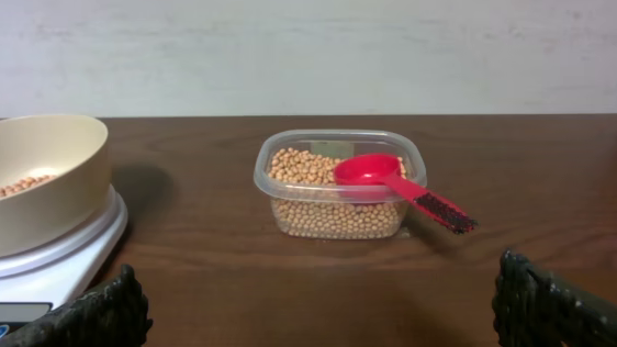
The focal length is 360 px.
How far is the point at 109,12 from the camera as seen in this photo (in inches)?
20.64

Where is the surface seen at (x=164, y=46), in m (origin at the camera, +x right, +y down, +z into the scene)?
(-0.224, -0.197, 0.551)

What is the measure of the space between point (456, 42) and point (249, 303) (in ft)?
1.620

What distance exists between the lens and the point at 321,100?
1.972 feet

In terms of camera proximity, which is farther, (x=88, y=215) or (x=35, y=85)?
(x=35, y=85)

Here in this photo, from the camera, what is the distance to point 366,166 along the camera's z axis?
0.354 metres

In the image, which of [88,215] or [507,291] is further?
[88,215]

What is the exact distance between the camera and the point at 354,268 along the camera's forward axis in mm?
321

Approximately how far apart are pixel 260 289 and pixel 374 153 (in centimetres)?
18.6

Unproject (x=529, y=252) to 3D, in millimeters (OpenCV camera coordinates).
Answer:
(210, 74, 334)

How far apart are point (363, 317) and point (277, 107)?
410mm

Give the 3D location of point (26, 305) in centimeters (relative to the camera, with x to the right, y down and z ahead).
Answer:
(-21.1, 9.9, 26.6)

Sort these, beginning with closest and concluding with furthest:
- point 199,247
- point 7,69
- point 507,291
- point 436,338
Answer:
point 507,291
point 436,338
point 199,247
point 7,69

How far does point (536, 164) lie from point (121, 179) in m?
0.543

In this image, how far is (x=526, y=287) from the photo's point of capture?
80 mm

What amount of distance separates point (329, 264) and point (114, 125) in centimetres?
46.0

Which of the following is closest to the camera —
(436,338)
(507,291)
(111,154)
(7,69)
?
(507,291)

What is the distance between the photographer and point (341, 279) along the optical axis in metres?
0.311

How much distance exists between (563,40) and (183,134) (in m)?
0.617

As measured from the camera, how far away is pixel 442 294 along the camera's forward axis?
29.5cm

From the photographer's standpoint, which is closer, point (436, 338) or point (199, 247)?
point (436, 338)

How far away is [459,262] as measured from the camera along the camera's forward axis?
32.4 centimetres

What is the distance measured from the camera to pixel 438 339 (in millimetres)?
261
